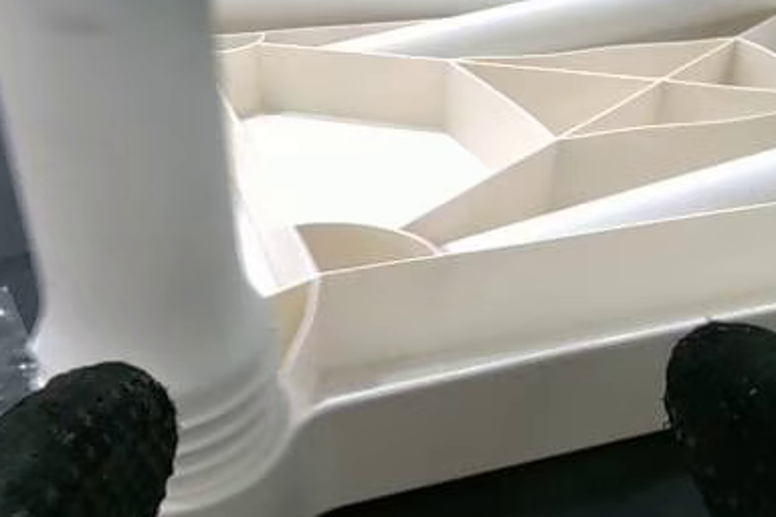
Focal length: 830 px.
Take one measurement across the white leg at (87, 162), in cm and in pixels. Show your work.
Physical size ≈ 3.4 cm
Opposite edges: (14, 176), (221, 138)
Size in the image = sqrt((221 - 14)^2 + (176 - 138)^2) = 210 px
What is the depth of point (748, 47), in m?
0.38
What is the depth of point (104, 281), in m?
0.14
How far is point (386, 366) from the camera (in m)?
0.17
